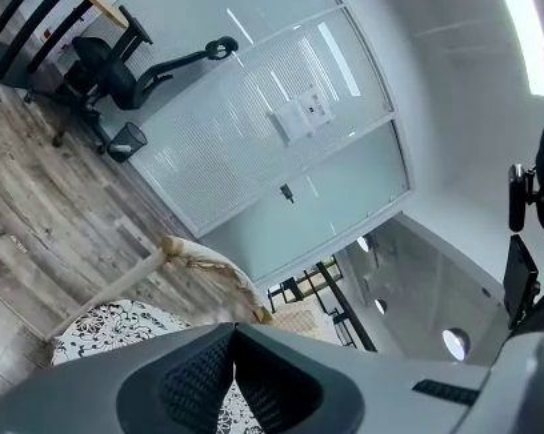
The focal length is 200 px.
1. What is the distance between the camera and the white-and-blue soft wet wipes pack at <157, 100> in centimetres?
This photo doesn't show any white-and-blue soft wet wipes pack.
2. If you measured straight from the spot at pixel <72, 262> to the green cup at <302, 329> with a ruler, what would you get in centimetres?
There isn't a green cup in this view.
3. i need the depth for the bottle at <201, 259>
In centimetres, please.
I can't spot any bottle.
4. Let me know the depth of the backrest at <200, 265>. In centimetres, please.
The backrest at <200, 265> sits about 35 cm away.
